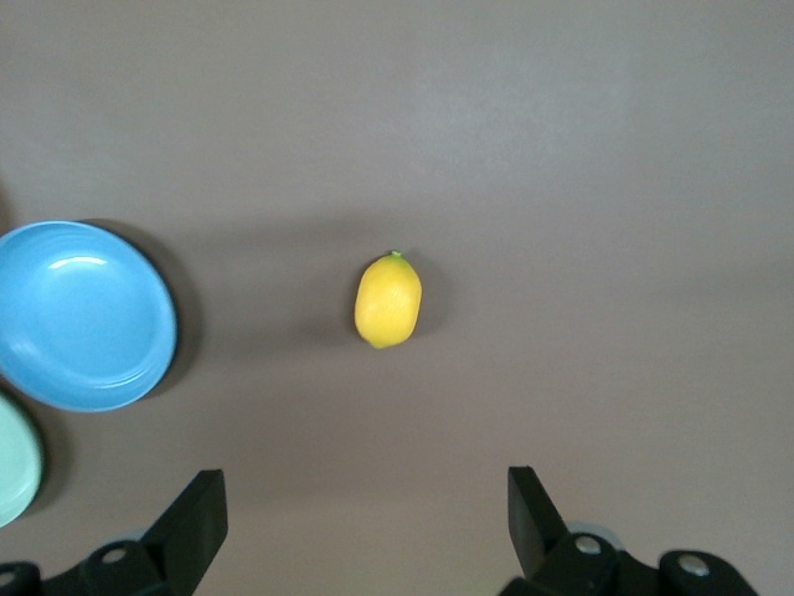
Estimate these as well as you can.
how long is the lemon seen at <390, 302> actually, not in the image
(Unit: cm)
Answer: Somewhere around 9.6 cm.
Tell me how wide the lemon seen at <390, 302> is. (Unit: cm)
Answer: About 6.0 cm, judging by the image.
